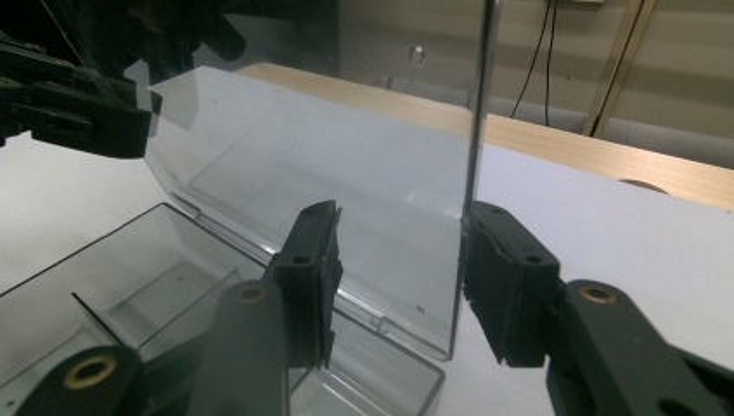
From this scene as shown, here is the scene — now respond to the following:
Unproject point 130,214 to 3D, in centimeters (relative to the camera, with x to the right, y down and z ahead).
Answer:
(-17.7, 0.5, 28.1)

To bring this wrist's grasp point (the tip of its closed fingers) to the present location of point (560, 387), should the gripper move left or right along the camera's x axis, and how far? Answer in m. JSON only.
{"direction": "right", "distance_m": 0.025}

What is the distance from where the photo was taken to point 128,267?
0.212 m

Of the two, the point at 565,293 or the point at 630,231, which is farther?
the point at 630,231

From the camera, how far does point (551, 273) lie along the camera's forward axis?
0.228 ft

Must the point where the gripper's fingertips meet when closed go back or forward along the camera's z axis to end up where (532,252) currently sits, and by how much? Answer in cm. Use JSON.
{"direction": "back", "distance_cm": 4.0}

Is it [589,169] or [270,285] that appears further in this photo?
[589,169]

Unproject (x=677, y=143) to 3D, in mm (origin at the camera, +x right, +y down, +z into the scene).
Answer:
(1031, -213, 1236)

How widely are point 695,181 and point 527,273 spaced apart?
1.178ft

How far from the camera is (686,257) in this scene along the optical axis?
226 mm

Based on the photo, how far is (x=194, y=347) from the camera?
0.205 ft

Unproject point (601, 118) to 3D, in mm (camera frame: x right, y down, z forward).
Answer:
(812, -306, 1290)

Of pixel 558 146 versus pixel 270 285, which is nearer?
pixel 270 285

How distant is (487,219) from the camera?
8.5 cm

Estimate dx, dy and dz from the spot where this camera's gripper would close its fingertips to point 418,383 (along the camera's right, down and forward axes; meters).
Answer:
(0.015, 0.075, 0.061)

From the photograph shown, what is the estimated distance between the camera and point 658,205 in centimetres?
26.4

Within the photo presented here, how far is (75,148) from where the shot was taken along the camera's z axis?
0.515 ft

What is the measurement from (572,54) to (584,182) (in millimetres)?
1190

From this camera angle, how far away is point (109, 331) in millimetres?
176

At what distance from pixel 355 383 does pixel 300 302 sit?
0.394 feet

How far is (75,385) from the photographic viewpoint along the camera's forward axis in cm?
5.0

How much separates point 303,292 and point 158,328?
172mm

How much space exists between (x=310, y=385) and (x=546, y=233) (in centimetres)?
17.5

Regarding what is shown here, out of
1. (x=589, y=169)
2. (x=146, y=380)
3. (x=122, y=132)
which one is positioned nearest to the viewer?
(x=146, y=380)

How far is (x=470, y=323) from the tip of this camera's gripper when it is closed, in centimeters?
11.1

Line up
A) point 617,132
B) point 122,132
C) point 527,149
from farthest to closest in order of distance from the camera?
point 617,132 → point 527,149 → point 122,132

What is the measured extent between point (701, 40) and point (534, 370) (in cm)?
136.0
